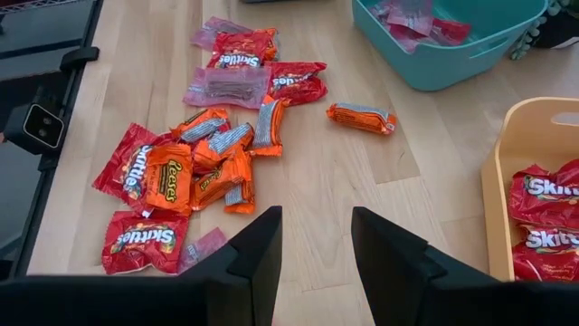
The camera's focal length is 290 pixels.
If the photo were rotated 90 degrees clockwise, would the pink packet at (x=222, y=86) appear below or above the orange candy packet at (x=365, y=118)?
=> Above
Putting the pink packet at (x=222, y=86) into the spot the orange candy packet at (x=365, y=118) currently occupies means moving it which way in the image, left or right?
=> Right
